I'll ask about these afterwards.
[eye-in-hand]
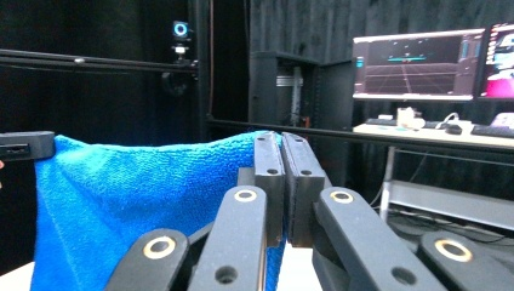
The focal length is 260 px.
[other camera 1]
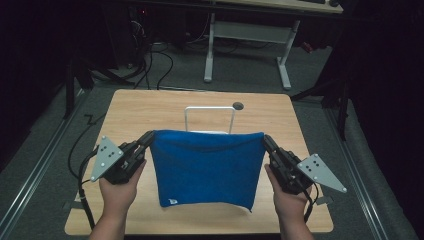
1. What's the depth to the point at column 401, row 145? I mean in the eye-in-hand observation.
It's roughly 3.5 ft from the lens.
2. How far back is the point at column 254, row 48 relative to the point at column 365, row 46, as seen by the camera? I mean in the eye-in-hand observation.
Looks like 3.3 ft.
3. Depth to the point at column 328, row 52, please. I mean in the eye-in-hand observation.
Estimated at 7.0 ft.
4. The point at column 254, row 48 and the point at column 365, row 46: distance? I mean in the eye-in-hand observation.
About 4.1 ft apart.
